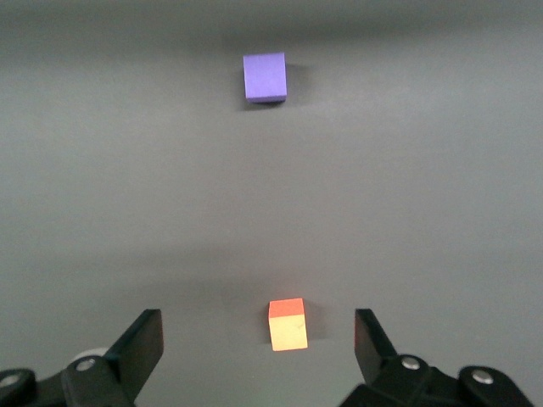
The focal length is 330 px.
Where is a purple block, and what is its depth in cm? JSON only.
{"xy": [265, 78], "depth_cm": 48.2}
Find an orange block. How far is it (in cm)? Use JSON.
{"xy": [288, 325], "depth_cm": 54.9}
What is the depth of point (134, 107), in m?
0.549
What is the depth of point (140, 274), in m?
0.601
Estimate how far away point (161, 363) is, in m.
0.632
